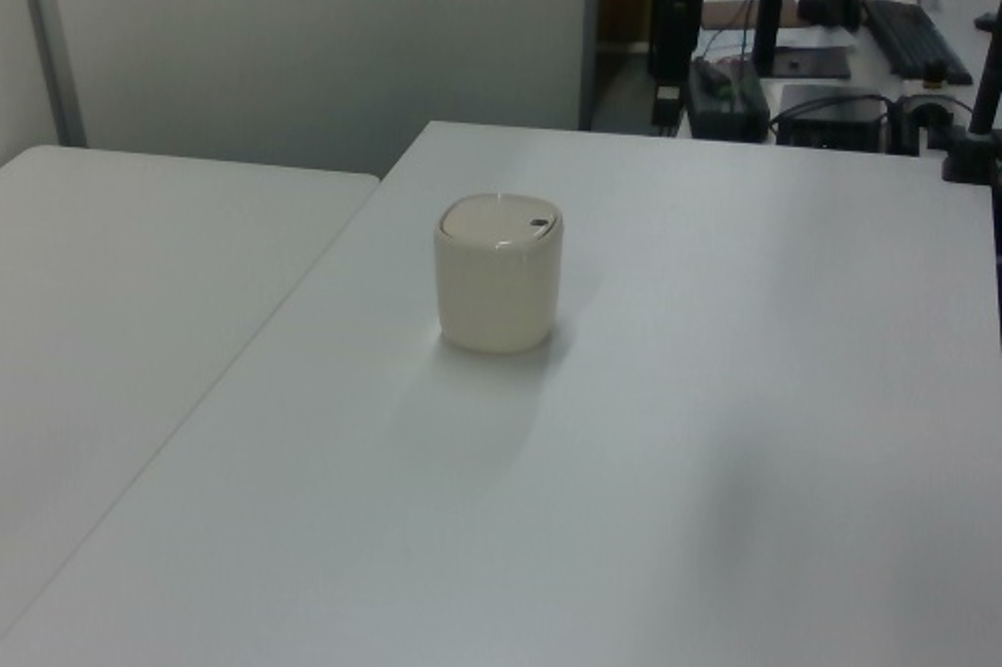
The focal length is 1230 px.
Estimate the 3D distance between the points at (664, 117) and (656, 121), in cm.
0.8
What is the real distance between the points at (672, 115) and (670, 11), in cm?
8.9
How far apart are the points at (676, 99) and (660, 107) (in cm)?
1.5
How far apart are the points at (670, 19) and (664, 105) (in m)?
0.075
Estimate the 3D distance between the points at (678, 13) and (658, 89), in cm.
7.1
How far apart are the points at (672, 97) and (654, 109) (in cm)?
2.0
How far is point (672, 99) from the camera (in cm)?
99.3
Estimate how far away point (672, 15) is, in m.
0.942
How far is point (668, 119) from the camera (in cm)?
100.4
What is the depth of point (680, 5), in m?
0.950
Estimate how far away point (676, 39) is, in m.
0.950
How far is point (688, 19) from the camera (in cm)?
94.0
